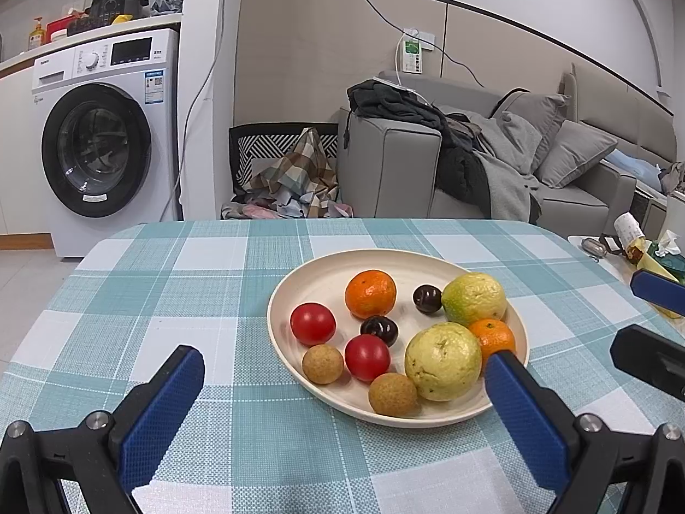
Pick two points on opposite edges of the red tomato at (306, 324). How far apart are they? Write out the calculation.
Real size ≈ 3.0 cm
Edges: (291, 328), (334, 318)
Size in pixels = sqrt((334 - 291)^2 + (328 - 318)^2) = 44 px
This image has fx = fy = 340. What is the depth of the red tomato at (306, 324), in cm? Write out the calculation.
Depth = focal length * real size / size in pixels = 340 * 3.0 / 44 = 23.2 cm
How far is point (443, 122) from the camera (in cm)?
96.6
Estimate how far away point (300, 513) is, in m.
0.13
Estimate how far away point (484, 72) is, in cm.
153.5
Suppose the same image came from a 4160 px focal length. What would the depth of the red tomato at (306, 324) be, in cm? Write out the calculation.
Depth = focal length * real size / size in pixels = 4160 * 3.0 / 44 = 283.6 cm
